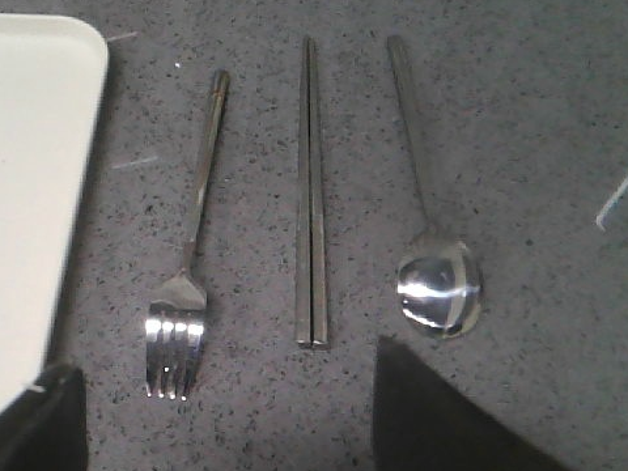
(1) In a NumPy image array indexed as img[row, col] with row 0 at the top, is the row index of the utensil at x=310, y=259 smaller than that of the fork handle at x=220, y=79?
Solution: No.
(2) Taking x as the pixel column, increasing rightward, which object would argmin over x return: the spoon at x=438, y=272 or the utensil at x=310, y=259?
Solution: The utensil.
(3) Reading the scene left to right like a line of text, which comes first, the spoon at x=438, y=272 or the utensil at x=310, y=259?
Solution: The utensil.
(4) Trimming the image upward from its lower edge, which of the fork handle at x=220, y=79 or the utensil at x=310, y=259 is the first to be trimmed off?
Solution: The utensil.
